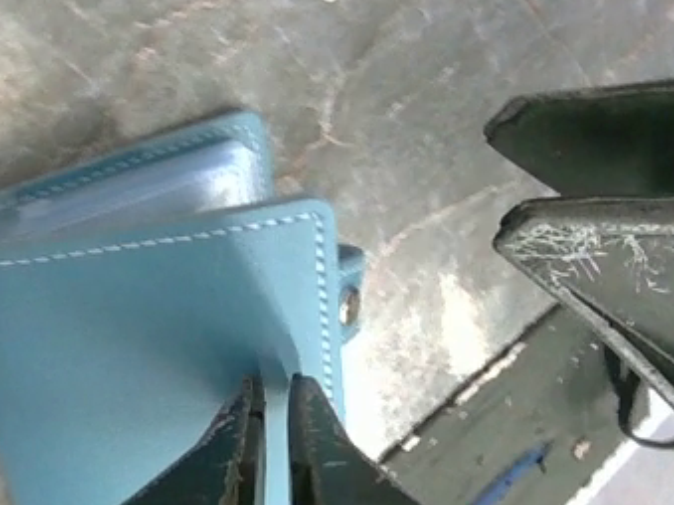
[INFO] depth at point (152, 259): 13.2 cm
[INFO] the teal card holder near (116, 325) z-depth: 13.7 cm
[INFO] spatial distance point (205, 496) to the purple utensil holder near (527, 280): Can't see any purple utensil holder
